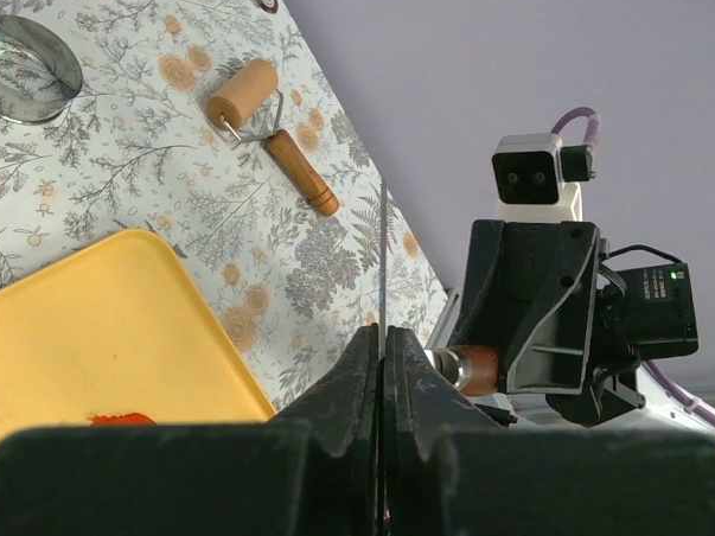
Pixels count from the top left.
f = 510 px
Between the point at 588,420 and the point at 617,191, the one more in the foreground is the point at 588,420.
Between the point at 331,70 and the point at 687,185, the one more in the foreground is the point at 687,185.
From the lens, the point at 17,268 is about 37.7 cm away.
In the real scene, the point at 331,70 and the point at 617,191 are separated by 43.6 cm, point to point.
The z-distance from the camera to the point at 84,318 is 40.0 cm.
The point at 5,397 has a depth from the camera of 35.0 cm.
